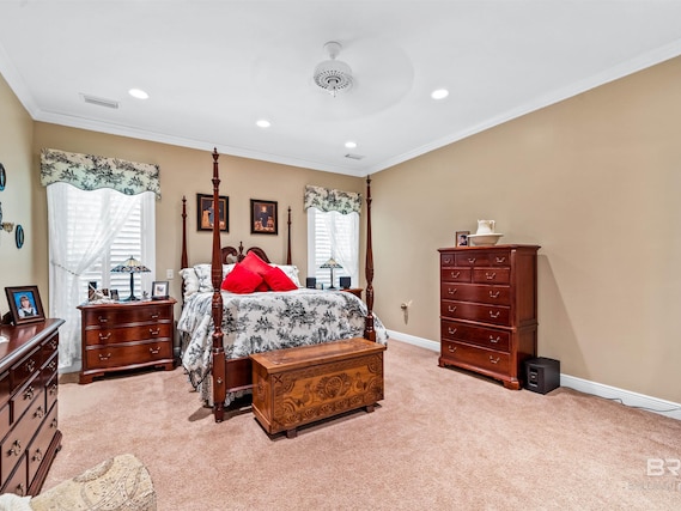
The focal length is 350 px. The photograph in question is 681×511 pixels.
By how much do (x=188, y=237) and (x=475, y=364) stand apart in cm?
374

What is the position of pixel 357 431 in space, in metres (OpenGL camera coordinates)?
(0.12, -1.25, -2.49)

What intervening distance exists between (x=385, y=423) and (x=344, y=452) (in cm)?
50

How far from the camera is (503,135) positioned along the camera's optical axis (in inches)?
152

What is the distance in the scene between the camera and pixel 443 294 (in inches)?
156

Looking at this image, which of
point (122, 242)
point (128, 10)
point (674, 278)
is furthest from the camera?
point (122, 242)

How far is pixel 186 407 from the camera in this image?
9.60 ft

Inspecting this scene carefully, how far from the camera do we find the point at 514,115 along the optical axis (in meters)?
3.72

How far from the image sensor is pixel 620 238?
2.94m

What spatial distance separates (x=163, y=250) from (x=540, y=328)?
172 inches

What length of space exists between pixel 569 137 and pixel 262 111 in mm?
3042

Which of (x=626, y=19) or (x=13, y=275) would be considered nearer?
(x=626, y=19)

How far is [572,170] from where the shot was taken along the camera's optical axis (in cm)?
326

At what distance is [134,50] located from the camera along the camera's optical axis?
2678 mm

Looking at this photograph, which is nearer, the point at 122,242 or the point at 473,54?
the point at 473,54

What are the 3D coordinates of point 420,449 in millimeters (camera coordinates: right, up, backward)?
(519, -1255, -2261)

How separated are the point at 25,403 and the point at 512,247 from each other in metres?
3.54

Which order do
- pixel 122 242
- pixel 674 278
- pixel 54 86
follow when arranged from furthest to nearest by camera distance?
pixel 122 242, pixel 54 86, pixel 674 278

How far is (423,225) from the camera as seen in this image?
490 centimetres

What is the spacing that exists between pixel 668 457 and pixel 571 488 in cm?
81

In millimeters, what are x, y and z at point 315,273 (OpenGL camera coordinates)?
(-396, -284, -5523)

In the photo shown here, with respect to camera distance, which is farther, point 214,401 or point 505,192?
point 505,192

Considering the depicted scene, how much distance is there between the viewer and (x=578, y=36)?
2.52m
